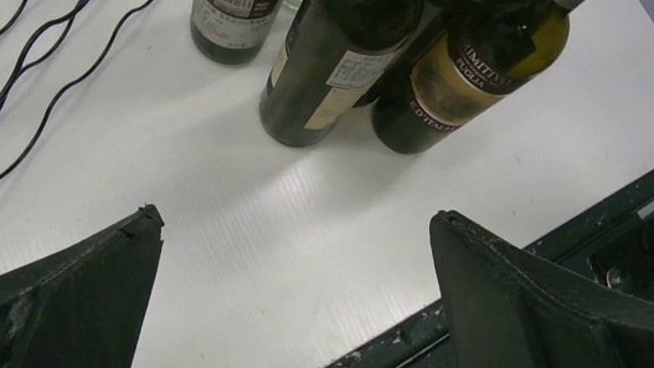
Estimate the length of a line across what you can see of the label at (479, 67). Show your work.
Physical size ≈ 6.0 cm
Opposite edges: (449, 42), (509, 92)
Size in pixels = √((509 − 449)² + (92 − 42)²) = 78 px
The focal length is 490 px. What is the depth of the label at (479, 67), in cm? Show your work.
Distance = focal length × physical size / size in pixels = 490 × 6.0 / 78 = 37.7 cm
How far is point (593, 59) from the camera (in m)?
0.661
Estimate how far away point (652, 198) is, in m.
0.609
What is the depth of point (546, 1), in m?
0.320
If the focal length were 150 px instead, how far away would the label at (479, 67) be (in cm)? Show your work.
Distance = focal length × physical size / size in pixels = 150 × 6.0 / 78 = 11.5 cm
